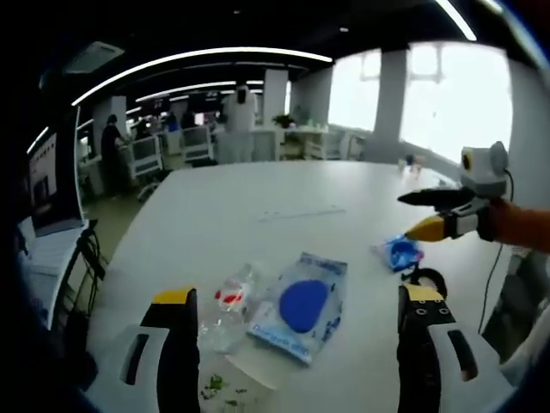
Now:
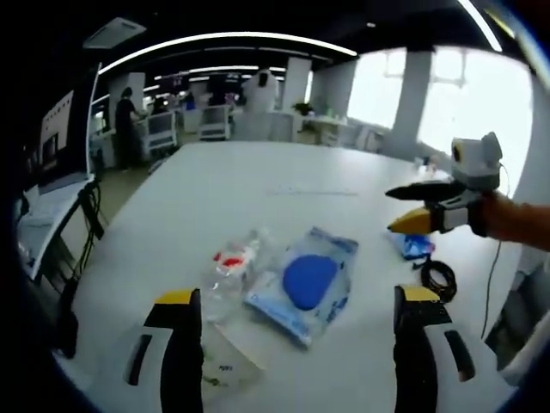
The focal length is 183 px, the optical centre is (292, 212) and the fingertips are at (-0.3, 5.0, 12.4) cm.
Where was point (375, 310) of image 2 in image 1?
[368, 326]
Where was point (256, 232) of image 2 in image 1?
[250, 266]
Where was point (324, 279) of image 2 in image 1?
[317, 302]
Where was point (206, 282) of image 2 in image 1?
[210, 319]
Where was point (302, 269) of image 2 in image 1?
[296, 295]
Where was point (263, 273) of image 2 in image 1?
[260, 303]
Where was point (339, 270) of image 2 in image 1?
[330, 292]
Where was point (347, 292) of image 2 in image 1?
[339, 312]
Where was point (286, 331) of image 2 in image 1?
[287, 354]
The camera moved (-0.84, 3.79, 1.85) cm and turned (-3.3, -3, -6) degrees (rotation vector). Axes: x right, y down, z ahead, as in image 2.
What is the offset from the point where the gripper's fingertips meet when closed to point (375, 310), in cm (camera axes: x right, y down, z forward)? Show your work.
Match in image 1: (368, 326)
Lens distortion: too large to triangulate
Depth ≈ 24.0 cm
Right of the camera ≈ 13.1 cm
Down from the camera ≈ 15.6 cm
Offset = (right, down, depth) - fingertips = (13.1, 15.6, 24.0) - (-0.3, 5.0, 12.4) = (13.4, 10.6, 11.6) cm
Between the fingers? no
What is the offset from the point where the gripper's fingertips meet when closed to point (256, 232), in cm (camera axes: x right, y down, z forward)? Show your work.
Match in image 1: (250, 266)
Lens distortion: too large to triangulate
Depth ≈ 30.4 cm
Right of the camera = (x - centre x) * depth / focal length = (256 - 292) * 30.4 / 183 = -6.0 cm
Down from the camera = (y - centre y) * depth / focal length = (232 - 212) * 30.4 / 183 = 3.3 cm
Offset = (right, down, depth) - fingertips = (-6.0, 3.3, 30.4) - (-0.3, 5.0, 12.4) = (-5.7, -1.7, 18.0) cm
Between the fingers? no
